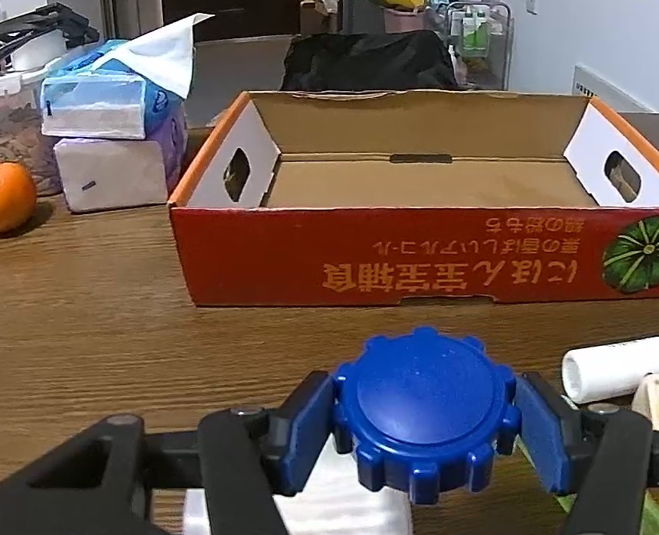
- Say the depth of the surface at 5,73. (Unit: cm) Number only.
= 47.3
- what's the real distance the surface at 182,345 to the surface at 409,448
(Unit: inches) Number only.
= 8.9
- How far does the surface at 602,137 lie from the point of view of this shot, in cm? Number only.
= 44.8
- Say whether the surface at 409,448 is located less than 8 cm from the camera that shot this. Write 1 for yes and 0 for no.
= 0
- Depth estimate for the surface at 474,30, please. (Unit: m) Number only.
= 1.814
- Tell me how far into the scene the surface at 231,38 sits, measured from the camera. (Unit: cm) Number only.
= 445.1
